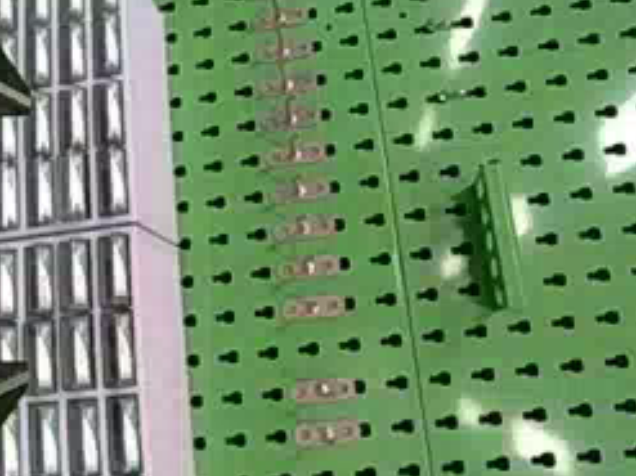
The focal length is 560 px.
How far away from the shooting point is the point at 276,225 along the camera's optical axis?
0.713 meters

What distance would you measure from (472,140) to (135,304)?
45.7cm

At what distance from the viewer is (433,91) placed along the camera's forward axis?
0.734 metres

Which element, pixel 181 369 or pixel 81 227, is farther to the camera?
pixel 181 369

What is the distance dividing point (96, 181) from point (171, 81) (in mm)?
248

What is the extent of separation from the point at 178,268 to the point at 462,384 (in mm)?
372

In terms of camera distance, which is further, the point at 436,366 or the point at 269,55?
the point at 269,55

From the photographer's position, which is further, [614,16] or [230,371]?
[614,16]

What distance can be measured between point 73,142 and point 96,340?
213mm

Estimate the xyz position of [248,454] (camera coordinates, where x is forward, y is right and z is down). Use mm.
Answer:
(662, -84, 260)

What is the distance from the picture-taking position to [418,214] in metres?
0.724

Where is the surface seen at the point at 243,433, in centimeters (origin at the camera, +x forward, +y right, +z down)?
(67.1, -9.2, 23.9)

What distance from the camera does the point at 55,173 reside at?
57.4cm

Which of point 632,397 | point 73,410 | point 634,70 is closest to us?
point 73,410

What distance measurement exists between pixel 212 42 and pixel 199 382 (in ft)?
1.512

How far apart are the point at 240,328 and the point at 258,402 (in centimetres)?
9.3

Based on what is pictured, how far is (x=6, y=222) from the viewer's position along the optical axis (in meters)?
0.572

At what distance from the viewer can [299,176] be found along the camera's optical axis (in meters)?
0.723

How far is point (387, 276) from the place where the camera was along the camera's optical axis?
69.3 centimetres

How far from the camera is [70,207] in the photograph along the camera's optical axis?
1.846 feet

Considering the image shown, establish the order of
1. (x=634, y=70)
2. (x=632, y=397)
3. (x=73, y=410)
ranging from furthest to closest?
1. (x=634, y=70)
2. (x=632, y=397)
3. (x=73, y=410)

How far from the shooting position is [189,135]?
2.436 ft

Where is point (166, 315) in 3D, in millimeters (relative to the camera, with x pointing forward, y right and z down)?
(624, -174, 88)
